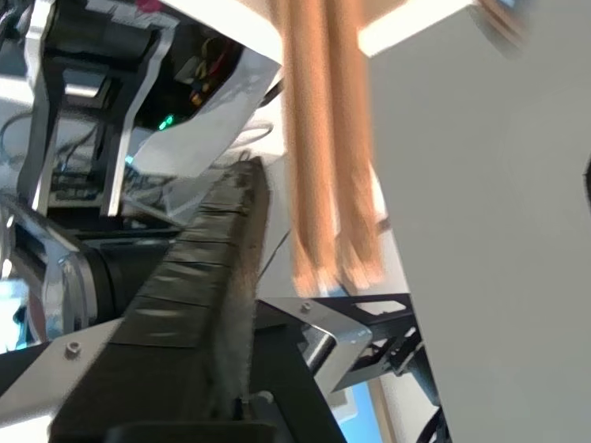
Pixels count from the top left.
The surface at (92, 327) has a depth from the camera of 43.2 cm.
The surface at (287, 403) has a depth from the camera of 44.4 cm.
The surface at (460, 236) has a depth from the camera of 21.5 cm.
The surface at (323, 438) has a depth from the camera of 43.0 cm.
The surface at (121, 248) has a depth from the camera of 51.8 cm.
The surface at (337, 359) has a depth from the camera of 54.6 cm.
